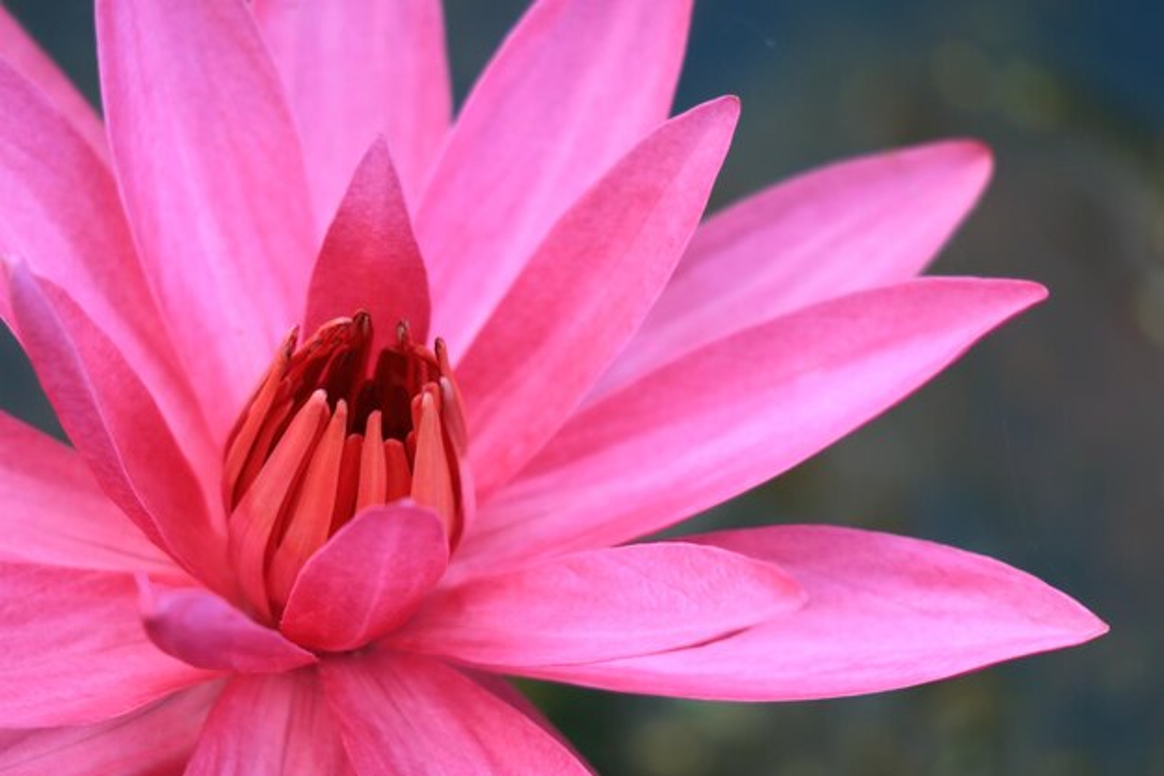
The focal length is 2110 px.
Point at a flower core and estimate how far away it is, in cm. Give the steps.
Pixel: (339, 451)
Edge pixels: (231, 559), (439, 343)
Size in pixels = √((439 - 231)² + (559 - 343)²) = 300 px
True size ≈ 2.7 cm
Depth = focal length · true size / size in pixels = 2110 · 2.7 / 300 = 19.0 cm
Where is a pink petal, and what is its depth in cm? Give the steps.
Pixel: (861, 620)
Edge pixels: (543, 670), (1084, 609)
Size in pixels = √((1084 - 543)² + (670 - 609)²) = 544 px
True size ≈ 4.8 cm
Depth = focal length · true size / size in pixels = 2110 · 4.8 / 544 = 18.6 cm
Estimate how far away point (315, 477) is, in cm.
18.7
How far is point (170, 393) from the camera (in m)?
0.20
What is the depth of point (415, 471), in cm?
18.7
